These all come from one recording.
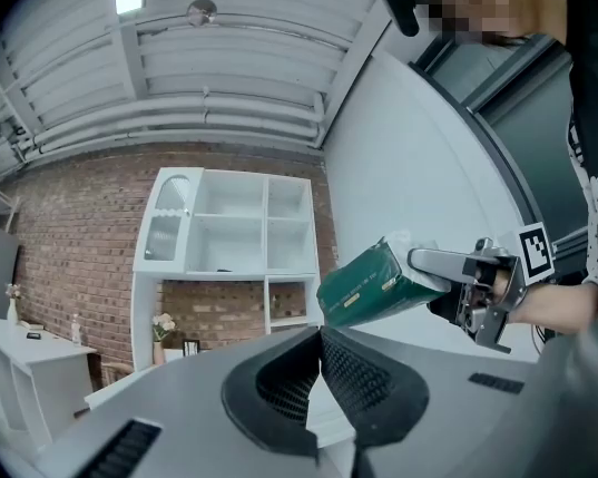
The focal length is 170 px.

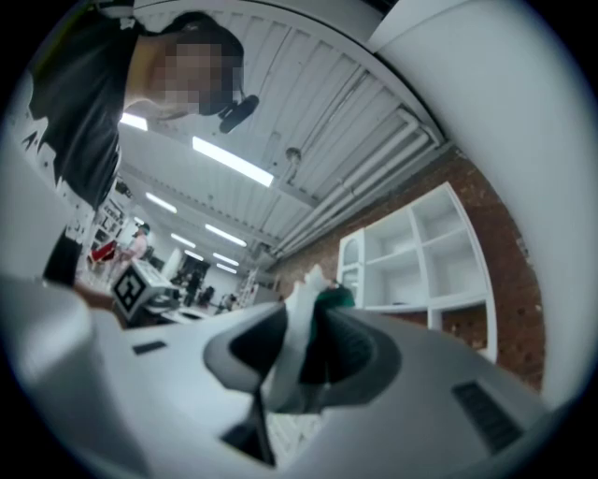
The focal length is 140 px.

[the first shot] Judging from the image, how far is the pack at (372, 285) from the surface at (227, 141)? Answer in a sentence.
The direct distance between the pack at (372, 285) and the surface at (227, 141) works out to 1801 mm.
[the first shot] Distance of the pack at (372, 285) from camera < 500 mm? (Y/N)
Y
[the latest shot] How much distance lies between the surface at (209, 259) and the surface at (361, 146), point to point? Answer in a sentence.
The Euclidean distance from the surface at (209, 259) to the surface at (361, 146) measures 8281 mm.
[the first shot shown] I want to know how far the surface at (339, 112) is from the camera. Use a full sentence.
The distance from the camera to the surface at (339, 112) comes out to 1397 mm.
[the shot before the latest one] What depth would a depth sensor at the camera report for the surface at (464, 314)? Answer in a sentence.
The surface at (464, 314) appears at a camera distance of 150 mm.
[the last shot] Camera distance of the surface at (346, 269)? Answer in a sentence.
From where the picture was taken, the surface at (346, 269) is about 1111 mm away.
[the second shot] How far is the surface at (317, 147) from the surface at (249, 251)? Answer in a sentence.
Measured in 3D, the distance from the surface at (317, 147) to the surface at (249, 251) is 4148 mm.
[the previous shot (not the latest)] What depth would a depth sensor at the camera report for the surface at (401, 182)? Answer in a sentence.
The range from the camera to the surface at (401, 182) is 746 mm.
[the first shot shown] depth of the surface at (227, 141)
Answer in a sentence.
Along the camera's viewing axis, the surface at (227, 141) is 1462 mm out.
